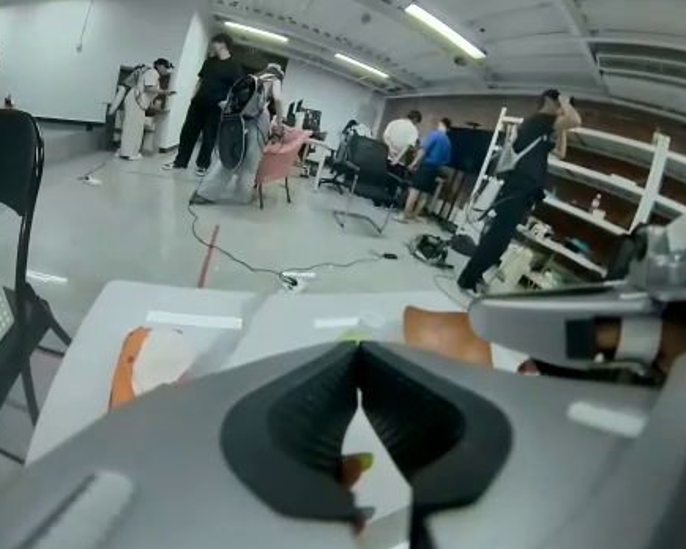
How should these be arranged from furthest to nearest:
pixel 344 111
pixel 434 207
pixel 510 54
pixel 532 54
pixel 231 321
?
pixel 344 111, pixel 434 207, pixel 510 54, pixel 532 54, pixel 231 321

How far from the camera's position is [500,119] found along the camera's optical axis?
7.355 ft

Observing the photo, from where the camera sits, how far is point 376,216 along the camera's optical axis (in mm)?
3033

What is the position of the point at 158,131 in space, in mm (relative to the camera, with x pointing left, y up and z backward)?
(2912, 2036, -2718)

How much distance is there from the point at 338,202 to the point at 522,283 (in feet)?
8.255

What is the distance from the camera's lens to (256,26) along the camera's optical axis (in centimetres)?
268.8

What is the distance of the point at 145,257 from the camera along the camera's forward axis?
3.742 feet

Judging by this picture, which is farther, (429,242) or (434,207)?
(434,207)

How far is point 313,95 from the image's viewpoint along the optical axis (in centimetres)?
423.9

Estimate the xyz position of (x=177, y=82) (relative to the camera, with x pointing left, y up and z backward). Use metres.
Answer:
(2.670, 2.808, -2.509)

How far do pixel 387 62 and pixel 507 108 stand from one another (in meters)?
2.746

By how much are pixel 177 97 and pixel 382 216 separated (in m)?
3.838

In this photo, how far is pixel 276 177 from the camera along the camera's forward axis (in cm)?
223.9

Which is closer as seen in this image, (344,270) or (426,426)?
(426,426)

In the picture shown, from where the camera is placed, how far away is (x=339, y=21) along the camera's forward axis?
2.527 m

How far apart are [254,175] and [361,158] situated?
112.8 centimetres

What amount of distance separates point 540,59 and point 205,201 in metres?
4.419

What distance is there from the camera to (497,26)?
4.872 feet

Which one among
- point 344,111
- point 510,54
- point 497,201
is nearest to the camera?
point 497,201

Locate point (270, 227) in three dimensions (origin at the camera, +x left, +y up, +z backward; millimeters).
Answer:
(606, 372, -1907)

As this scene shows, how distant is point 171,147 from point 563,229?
19.296ft

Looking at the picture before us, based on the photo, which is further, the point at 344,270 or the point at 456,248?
the point at 456,248

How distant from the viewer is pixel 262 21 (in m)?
2.656
